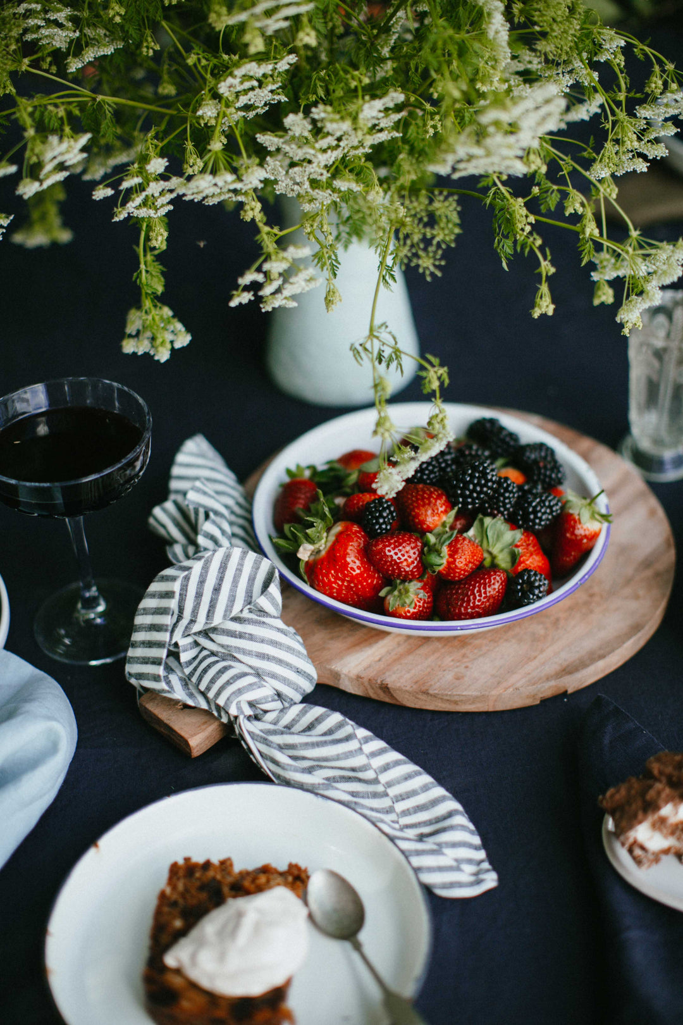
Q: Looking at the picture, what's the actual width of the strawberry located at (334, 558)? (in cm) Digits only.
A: 4.4
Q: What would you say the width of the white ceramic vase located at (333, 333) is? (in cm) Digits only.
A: 10.7
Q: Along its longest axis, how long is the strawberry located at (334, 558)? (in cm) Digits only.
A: 6.5
